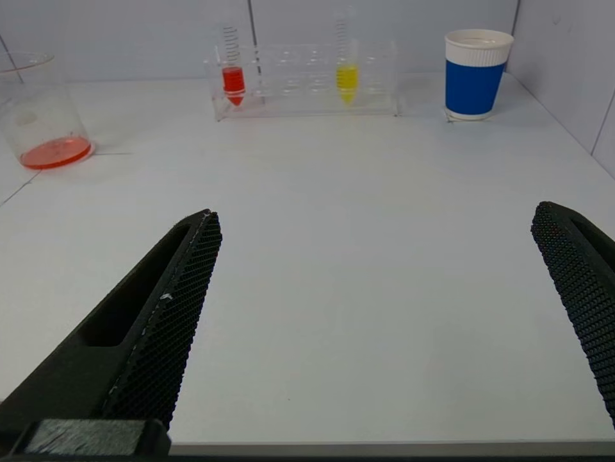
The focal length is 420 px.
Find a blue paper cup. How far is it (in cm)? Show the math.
Location: (471, 98)
Edges: (479, 29), (479, 119)
Size in the image = 119 − 29 = 90 px
Physical size ≈ 11.1 cm
Distance from the camera = focal length × physical size ÷ size in the image = 420 × 11.1 ÷ 90 = 51.8 cm
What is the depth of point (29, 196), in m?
0.410
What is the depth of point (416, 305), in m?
0.287
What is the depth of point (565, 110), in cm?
50.0
